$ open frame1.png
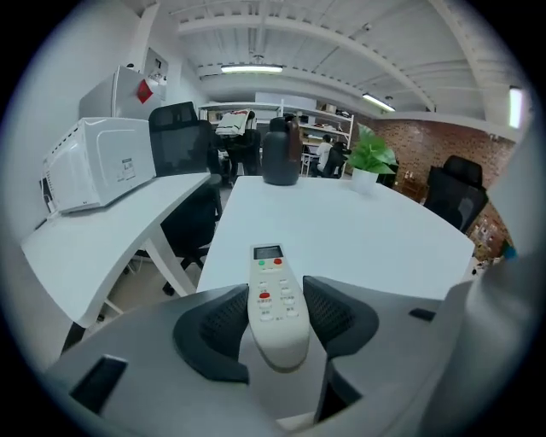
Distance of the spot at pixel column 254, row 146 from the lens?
About 1316 millimeters
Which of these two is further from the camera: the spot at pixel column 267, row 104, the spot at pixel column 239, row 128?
The spot at pixel column 267, row 104
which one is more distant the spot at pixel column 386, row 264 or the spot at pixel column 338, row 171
The spot at pixel column 338, row 171
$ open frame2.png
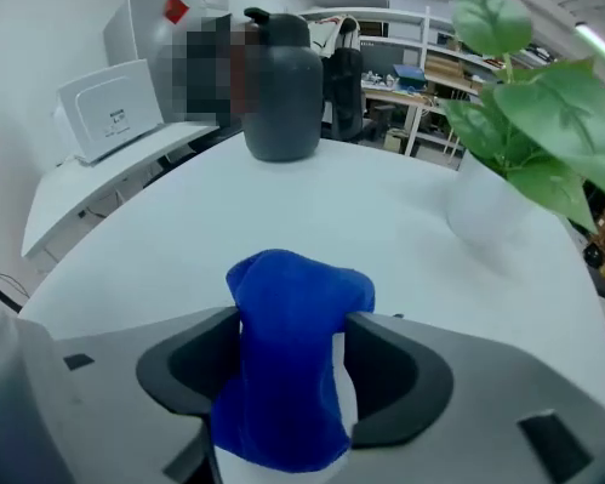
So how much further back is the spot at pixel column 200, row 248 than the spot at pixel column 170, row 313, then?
About 43 millimeters
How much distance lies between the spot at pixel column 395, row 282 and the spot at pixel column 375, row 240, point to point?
About 45 millimeters
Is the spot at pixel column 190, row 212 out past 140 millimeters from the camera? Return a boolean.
True
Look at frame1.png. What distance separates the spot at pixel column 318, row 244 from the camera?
About 186 millimeters
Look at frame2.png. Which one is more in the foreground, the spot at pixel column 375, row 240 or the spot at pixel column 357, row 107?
The spot at pixel column 375, row 240
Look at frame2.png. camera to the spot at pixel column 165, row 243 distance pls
About 171 millimeters
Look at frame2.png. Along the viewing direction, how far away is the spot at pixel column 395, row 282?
About 145 millimeters
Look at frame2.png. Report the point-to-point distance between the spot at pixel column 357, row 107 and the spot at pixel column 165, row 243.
About 1357 millimeters
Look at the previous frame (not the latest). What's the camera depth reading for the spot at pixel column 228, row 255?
About 159 millimeters
